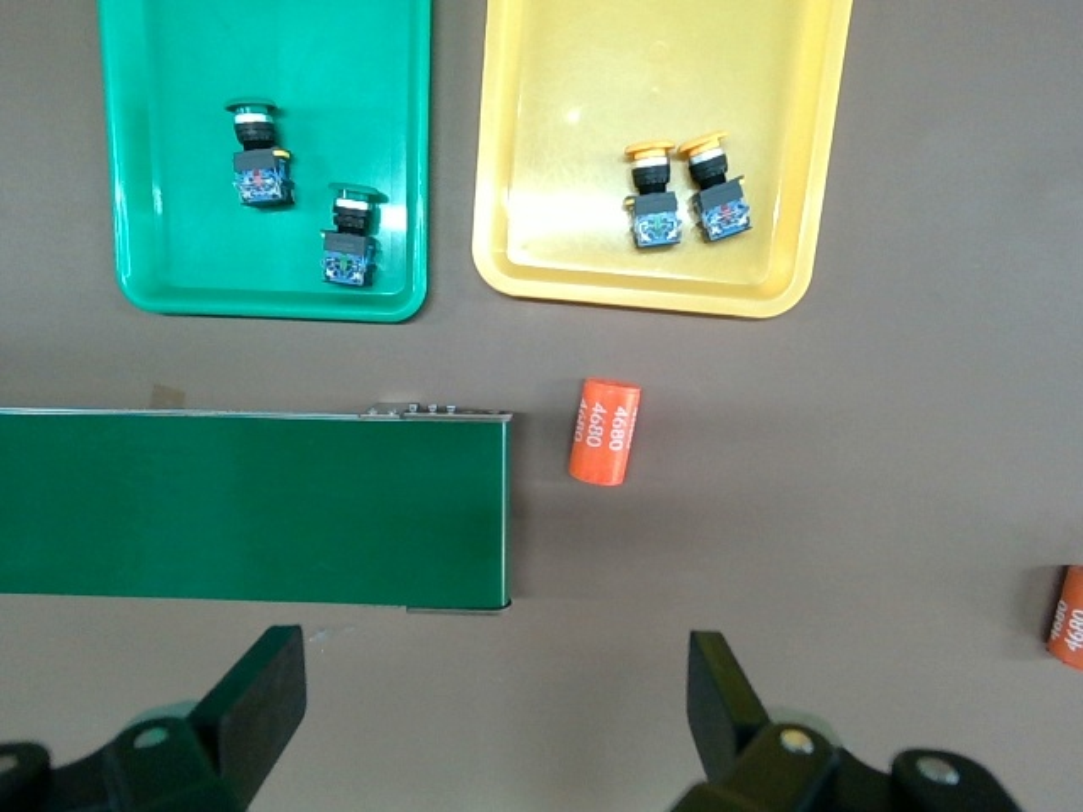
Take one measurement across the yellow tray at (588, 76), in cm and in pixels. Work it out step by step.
Real size ≈ 26.6 cm
Edge pixels: (479, 136), (827, 160)
Apparent size = √((827 - 479)² + (160 - 136)²) = 349 px
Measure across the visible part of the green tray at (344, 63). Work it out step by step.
Real size ≈ 25.1 cm
Edge pixels: (110, 160), (427, 160)
Apparent size = 427 - 110 = 317 px
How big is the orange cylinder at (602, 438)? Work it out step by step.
Real size ≈ 8.4 cm
Edge pixels: (595, 482), (613, 381)
Apparent size = √((613 - 595)² + (482 - 381)²) = 103 px
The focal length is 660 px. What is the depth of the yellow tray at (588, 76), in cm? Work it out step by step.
Depth = focal length · real size / apparent size = 660 · 26.6 / 349 = 50.3 cm
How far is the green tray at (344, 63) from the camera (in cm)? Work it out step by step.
Depth = focal length · real size / apparent size = 660 · 25.1 / 317 = 52.3 cm
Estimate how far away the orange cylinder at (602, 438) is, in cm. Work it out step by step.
Depth = focal length · real size / apparent size = 660 · 8.4 / 103 = 53.8 cm
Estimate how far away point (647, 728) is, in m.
0.606
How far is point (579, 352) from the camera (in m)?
0.550
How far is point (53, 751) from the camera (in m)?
0.625
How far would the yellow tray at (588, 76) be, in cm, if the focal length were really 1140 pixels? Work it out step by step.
Depth = focal length · real size / apparent size = 1140 · 26.6 / 349 = 86.9 cm
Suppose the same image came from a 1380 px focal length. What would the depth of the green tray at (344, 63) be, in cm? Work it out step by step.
Depth = focal length · real size / apparent size = 1380 · 25.1 / 317 = 109.3 cm
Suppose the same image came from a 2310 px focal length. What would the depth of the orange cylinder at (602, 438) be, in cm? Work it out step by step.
Depth = focal length · real size / apparent size = 2310 · 8.4 / 103 = 188.4 cm
